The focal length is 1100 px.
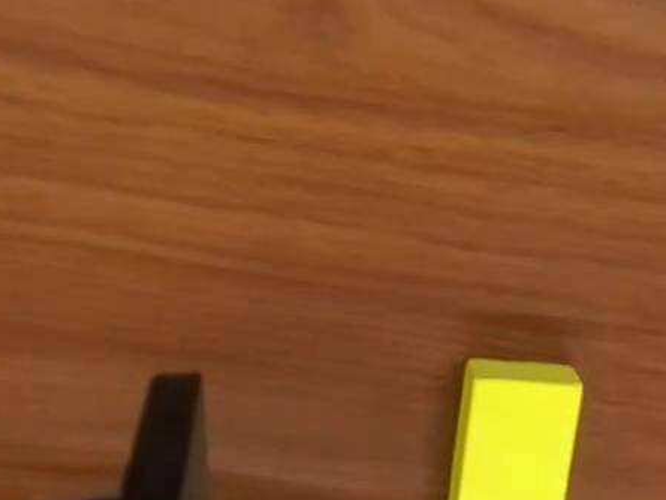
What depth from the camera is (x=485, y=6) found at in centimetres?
27.7

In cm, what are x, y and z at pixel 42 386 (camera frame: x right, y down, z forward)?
(-8.0, 3.8, 30.1)

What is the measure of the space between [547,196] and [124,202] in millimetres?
111

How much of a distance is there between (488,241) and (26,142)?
123 mm

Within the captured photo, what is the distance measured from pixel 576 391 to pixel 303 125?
99 mm

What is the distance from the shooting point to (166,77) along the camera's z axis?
0.280 meters

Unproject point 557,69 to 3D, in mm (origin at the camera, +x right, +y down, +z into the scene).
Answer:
(57, -46, 281)

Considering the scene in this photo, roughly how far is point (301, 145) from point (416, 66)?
36mm

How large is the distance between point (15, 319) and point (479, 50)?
14.2cm

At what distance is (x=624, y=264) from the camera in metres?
0.293

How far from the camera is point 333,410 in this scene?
30.4 cm

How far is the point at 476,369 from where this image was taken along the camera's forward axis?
0.294m

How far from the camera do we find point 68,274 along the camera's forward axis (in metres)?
0.293

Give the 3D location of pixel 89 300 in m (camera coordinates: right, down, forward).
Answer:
(-0.066, 0.014, 0.295)

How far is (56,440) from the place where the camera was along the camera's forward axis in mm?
305

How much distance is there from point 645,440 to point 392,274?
87mm

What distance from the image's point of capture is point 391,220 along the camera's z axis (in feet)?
0.951

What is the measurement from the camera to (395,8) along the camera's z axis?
0.909ft
